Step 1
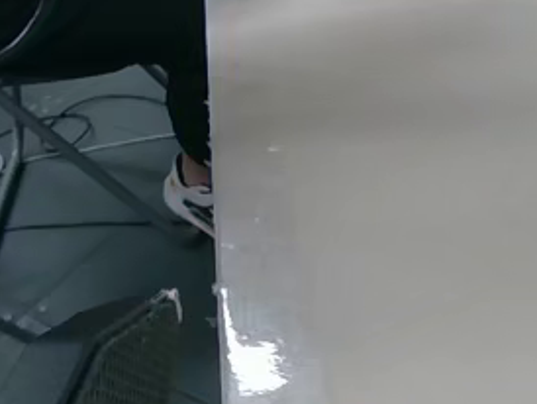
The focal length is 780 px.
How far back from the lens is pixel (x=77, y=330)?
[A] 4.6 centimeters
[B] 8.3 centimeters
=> B
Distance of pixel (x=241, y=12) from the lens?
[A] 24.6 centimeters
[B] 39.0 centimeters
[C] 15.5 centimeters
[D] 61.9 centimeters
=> B
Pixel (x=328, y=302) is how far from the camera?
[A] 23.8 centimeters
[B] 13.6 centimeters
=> A
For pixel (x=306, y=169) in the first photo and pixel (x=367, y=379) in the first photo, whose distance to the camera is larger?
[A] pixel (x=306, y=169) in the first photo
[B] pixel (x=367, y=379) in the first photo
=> A
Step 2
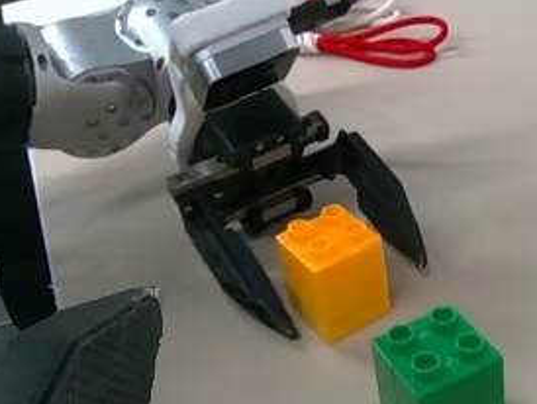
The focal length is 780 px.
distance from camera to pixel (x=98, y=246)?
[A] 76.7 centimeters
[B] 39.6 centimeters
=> B
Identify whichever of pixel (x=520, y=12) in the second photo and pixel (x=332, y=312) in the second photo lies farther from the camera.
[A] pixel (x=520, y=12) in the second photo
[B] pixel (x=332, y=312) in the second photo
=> A
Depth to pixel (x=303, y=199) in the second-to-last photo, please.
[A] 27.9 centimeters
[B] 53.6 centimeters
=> A
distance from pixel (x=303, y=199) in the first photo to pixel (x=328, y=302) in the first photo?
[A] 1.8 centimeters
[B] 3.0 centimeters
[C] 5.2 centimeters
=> C
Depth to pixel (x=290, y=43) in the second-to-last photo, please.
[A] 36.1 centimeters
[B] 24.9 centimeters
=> A
